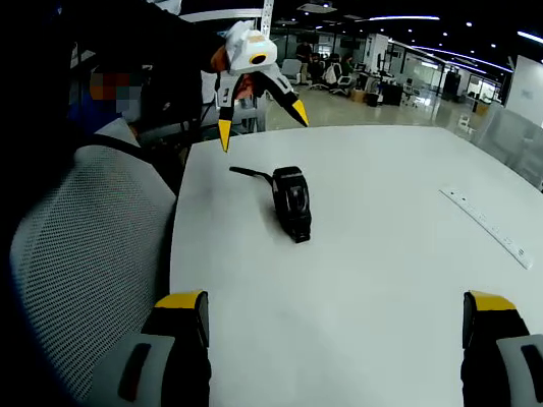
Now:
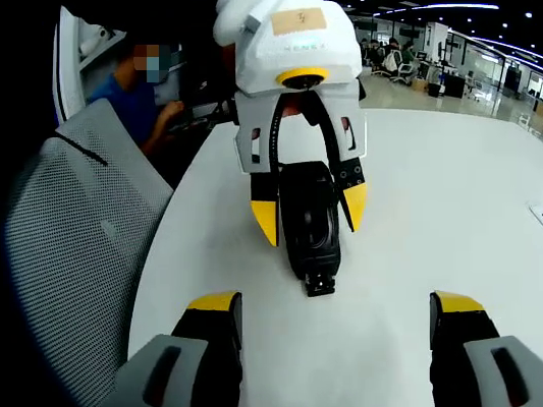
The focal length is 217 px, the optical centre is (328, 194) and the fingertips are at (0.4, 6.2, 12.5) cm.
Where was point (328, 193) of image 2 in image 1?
[302, 181]
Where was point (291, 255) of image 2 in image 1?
[282, 220]
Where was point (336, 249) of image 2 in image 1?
[308, 213]
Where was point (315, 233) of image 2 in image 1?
[299, 201]
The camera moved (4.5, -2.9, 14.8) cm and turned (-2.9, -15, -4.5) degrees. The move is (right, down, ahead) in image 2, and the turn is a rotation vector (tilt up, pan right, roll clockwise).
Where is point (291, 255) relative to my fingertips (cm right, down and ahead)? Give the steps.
Same point in image 1: (282, 220)
Lens distortion: small
Without the rotation = (282, 220) rotated by (2.9, 15, 4.5) degrees = (338, 207)
Parallax in y = 207 - 255 = -48 px
Pixels from centre = 207 - 194 = 13 px
Depth = (focal length * move down - pixels from centre * move ahead) / parallax = (217 * (-2.9) - 13 * 14.8) / (-48) = (-629.3 - 192.4) / (-48) = -821.7 / (-48) = 17.1 cm
Right of the camera ~ -3.0 cm
Down from the camera ~ 5.0 cm
Offset = (right, down, depth) - fingertips = (-3.0, 5.0, 17.1) - (0.4, 6.2, 12.5) = (-3.4, -1.2, 4.6) cm
Is that point where the fingertips would close? no
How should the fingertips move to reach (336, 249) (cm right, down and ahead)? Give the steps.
Same point in image 1: (308, 213)
Lens distortion: small
Without the rotation = (308, 213) rotated by (2.9, 15, 4.5) degrees = (364, 203)
Parallax in y = 203 - 249 = -46 px
Pixels from centre = 203 - 194 = 9 px
Depth = (focal length * move down - pixels from centre * move ahead) / parallax = (217 * (-2.9) - 9 * 14.8) / (-46) = (-629.3 - 133.2) / (-46) = -762.5 / (-46) = 16.6 cm
Right of the camera = (x - centre x) * depth / focal length = (336 - 328) * 16.6 / 217 = 0.6 cm
Down from the camera = (y - centre y) * depth / focal length = (249 - 194) * 16.6 / 217 = 4.2 cm
Offset = (right, down, depth) - fingertips = (0.6, 4.2, 16.6) - (0.4, 6.2, 12.5) = (0.2, -2.0, 4.1) cm
Is that point where the fingertips would close? no
